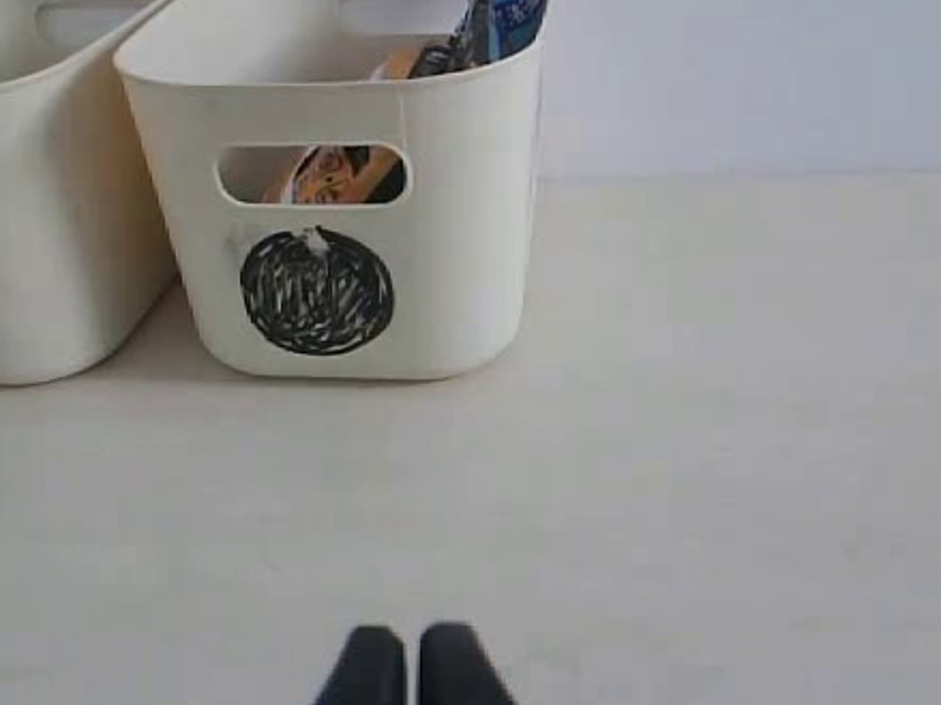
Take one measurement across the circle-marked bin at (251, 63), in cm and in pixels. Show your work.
True size ≈ 16.1 cm
Edges: (151, 162), (534, 162)
Size in pixels = 534 - 151 = 383 px
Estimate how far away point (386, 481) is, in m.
0.429
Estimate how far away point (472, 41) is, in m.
0.536
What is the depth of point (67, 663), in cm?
36.1
